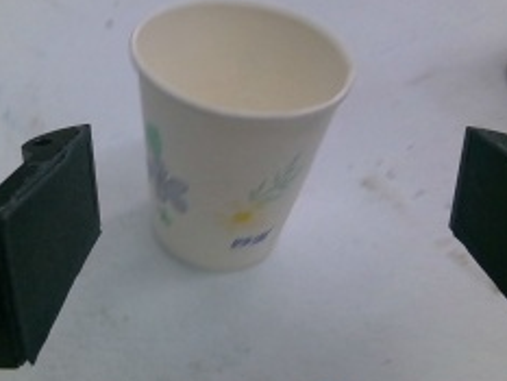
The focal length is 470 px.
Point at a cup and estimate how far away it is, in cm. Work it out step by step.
Pixel: (244, 70)
Edge pixels: (234, 2), (266, 255)
Apparent size = sqrt((266 - 234)^2 + (255 - 2)^2) = 255 px
Real size ≈ 9.5 cm
Depth = focal length * real size / apparent size = 470 * 9.5 / 255 = 17.5 cm
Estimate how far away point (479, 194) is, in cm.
9.7
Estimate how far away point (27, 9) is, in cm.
33.0
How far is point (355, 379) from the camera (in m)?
0.156
